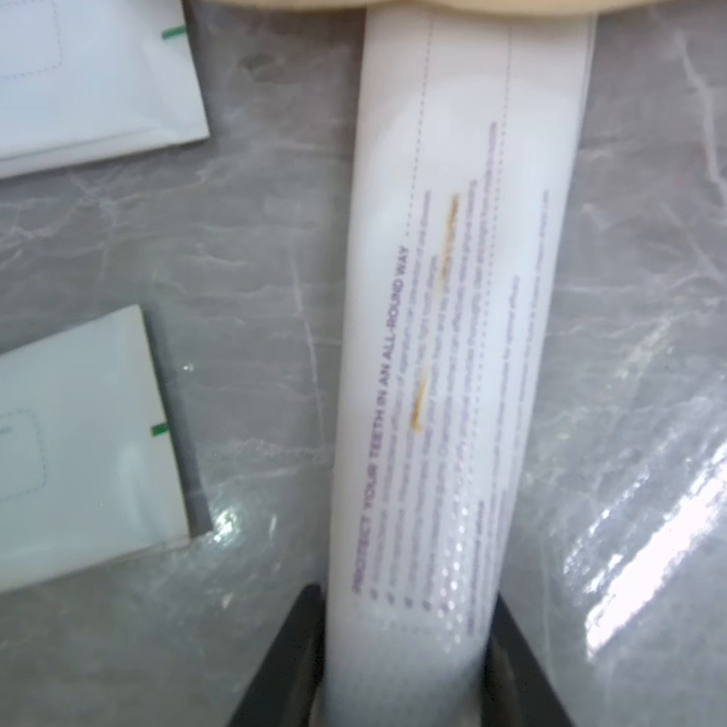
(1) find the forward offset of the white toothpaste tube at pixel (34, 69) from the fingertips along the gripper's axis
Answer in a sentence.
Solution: For the fingertips to be even with the white toothpaste tube at pixel (34, 69), the arm must advance 5.2 cm.
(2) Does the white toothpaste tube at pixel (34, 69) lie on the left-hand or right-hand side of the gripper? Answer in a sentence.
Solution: To reach the white toothpaste tube at pixel (34, 69), the hand has to go left.
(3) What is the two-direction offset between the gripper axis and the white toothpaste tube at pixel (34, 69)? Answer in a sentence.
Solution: To line the gripper up with the white toothpaste tube at pixel (34, 69) in its own frame, it should move 7.7 cm to the left and 8.9 cm up.
